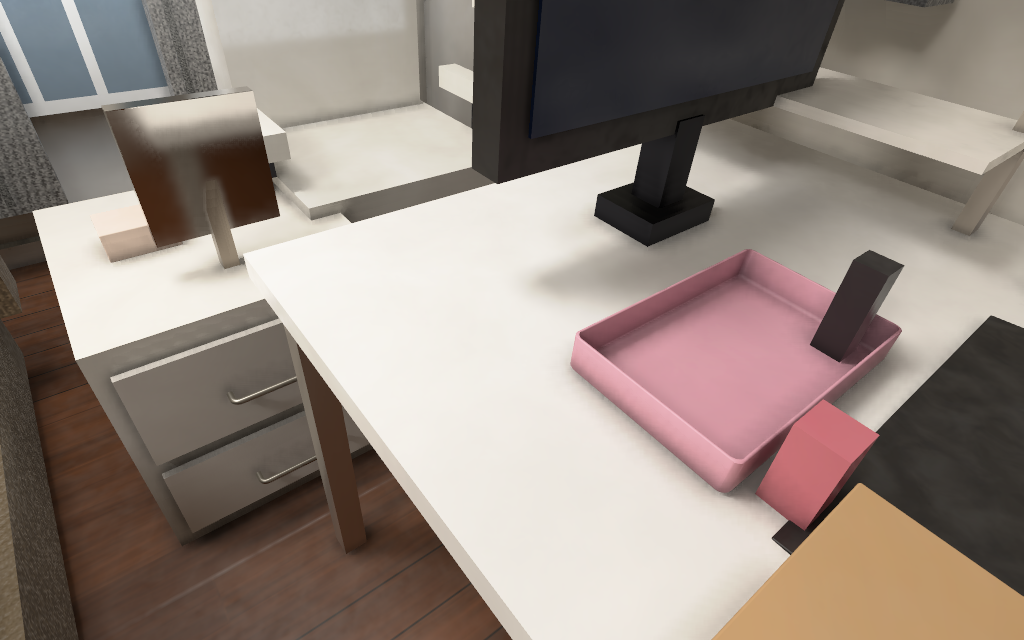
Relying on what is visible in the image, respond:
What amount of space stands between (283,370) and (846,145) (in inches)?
53.04

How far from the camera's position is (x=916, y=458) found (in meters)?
0.575

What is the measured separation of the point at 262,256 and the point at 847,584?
0.769m

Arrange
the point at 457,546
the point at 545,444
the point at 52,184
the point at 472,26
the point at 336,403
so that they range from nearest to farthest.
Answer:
the point at 457,546 < the point at 545,444 < the point at 336,403 < the point at 52,184 < the point at 472,26

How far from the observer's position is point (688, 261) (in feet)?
2.834

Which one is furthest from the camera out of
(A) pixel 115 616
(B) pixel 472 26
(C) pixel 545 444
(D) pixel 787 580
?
(B) pixel 472 26

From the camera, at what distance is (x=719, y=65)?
0.805m

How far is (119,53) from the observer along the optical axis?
1787mm

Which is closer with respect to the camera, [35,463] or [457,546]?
[457,546]

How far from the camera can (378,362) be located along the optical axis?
0.649 m

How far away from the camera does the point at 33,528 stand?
1.050 meters

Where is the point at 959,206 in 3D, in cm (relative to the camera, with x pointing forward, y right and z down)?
(108.2, 85.9, -21.8)

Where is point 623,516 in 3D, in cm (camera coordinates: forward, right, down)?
(51.1, 10.1, 17.8)

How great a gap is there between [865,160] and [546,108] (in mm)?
1015

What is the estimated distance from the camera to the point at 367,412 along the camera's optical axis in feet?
1.933

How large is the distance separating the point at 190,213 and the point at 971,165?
4.060 feet

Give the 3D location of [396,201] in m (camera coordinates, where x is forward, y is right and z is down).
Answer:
(1.384, -0.284, -0.291)

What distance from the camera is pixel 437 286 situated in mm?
773

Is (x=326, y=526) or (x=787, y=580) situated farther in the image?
(x=326, y=526)

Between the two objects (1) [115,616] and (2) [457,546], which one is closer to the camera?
(2) [457,546]

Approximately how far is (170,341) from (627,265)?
2.549 feet

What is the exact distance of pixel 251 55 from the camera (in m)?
1.459

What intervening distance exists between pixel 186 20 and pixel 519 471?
195.4 centimetres
